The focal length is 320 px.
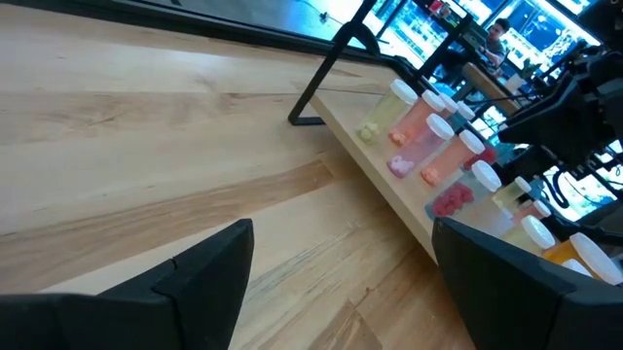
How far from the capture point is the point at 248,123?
298mm

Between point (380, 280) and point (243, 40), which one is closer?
point (380, 280)

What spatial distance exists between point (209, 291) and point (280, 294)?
0.462 feet

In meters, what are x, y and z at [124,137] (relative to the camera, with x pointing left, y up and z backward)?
(0.130, 0.028, -0.214)

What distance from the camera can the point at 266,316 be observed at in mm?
189

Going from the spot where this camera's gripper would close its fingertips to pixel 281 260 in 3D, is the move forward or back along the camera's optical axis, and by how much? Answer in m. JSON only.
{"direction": "forward", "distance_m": 0.112}

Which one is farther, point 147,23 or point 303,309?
point 147,23

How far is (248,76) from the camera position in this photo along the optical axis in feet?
1.158

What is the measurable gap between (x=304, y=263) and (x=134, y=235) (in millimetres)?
112

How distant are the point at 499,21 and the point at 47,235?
3.968 metres

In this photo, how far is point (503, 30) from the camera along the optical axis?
3.170 metres

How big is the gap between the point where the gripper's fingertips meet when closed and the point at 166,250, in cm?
12.2

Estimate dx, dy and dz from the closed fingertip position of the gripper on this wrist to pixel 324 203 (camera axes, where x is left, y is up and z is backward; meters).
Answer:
(0.001, -0.004, -0.175)

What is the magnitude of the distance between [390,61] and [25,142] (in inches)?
26.30

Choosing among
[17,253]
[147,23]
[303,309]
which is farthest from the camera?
[147,23]

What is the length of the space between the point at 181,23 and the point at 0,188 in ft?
0.788

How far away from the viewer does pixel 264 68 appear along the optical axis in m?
0.383

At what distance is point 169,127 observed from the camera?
24.2cm

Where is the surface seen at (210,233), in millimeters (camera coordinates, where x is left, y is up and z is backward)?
(67, -36, -204)

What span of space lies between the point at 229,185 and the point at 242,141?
0.180 ft

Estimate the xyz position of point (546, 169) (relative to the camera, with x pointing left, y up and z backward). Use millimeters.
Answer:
(-443, 16, -596)

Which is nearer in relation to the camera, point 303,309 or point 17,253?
point 17,253

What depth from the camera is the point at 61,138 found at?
19.0 centimetres

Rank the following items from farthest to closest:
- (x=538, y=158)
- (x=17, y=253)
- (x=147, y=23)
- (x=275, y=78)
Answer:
(x=538, y=158)
(x=275, y=78)
(x=147, y=23)
(x=17, y=253)

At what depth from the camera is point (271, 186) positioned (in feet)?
0.859

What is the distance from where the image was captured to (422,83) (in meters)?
0.717

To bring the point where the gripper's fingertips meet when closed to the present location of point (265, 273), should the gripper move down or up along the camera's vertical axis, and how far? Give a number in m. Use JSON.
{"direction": "down", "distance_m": 0.044}
